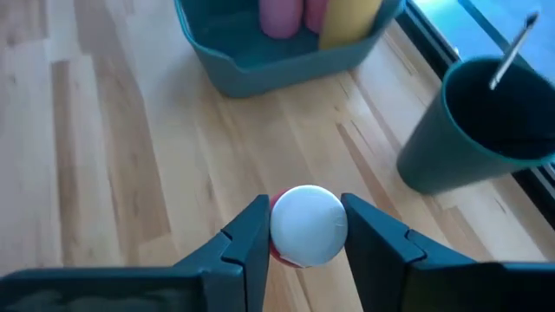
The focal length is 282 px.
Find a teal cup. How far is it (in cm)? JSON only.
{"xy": [482, 122], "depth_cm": 22.2}
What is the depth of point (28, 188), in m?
0.250
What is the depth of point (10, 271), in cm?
22.2
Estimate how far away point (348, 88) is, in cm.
30.8
